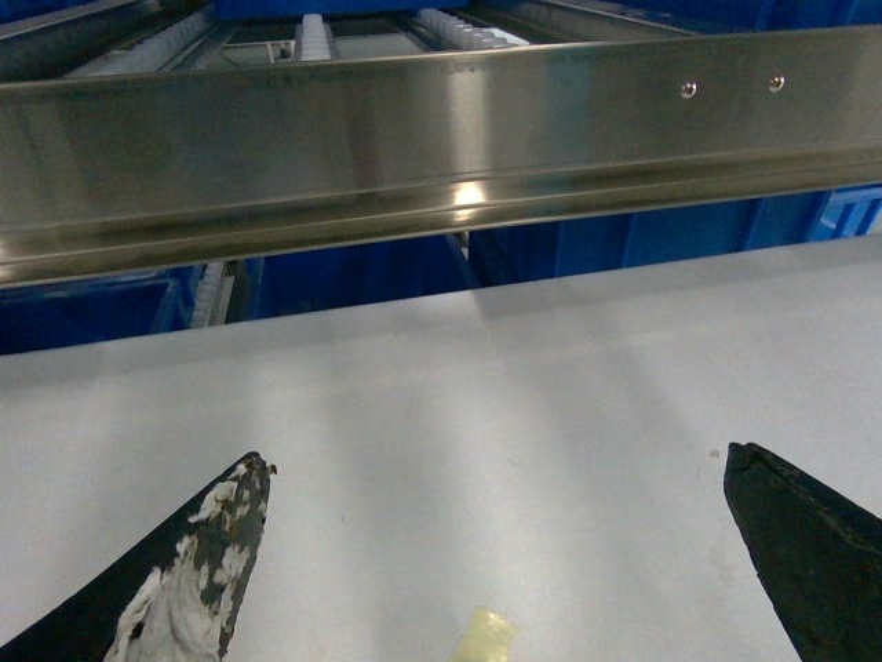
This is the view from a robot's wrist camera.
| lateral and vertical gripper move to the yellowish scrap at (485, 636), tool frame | Right 1 cm, down 17 cm. |
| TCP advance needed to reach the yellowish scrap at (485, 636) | 8 cm. |
